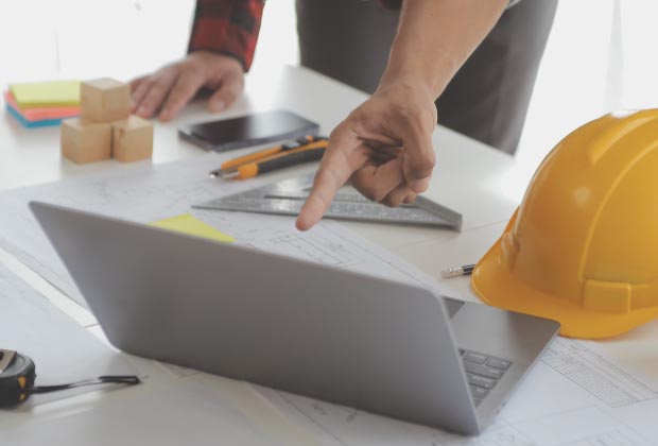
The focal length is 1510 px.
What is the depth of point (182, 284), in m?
1.002
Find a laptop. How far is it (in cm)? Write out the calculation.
Location: (297, 321)
Endpoints: (30, 206), (518, 380)
Span in the image = sqrt((518 - 30)**2 + (380 - 206)**2) = 518 px
Physical span ~ 34.5 cm
Depth = focal length * physical span / span in the image = 1510 * 34.5 / 518 = 100.6 cm
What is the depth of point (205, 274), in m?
0.987
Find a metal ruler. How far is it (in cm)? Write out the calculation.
Location: (340, 205)
Endpoints: (195, 205), (461, 216)
Span in the image = sqrt((461 - 195)**2 + (216 - 205)**2) = 266 px
Physical span ~ 23.0 cm
Depth = focal length * physical span / span in the image = 1510 * 23.0 / 266 = 130.6 cm
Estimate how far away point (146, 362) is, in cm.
107.5
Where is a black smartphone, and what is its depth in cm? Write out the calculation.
Location: (248, 131)
Endpoints: (180, 137), (315, 123)
Span in the image = sqrt((315 - 180)**2 + (137 - 123)**2) = 136 px
Physical span ~ 13.1 cm
Depth = focal length * physical span / span in the image = 1510 * 13.1 / 136 = 145.4 cm
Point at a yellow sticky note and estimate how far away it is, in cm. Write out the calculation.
Location: (192, 227)
Endpoints: (150, 223), (235, 239)
Span in the image = sqrt((235 - 150)**2 + (239 - 223)**2) = 86 px
Physical span ~ 7.2 cm
Depth = focal length * physical span / span in the image = 1510 * 7.2 / 86 = 126.4 cm
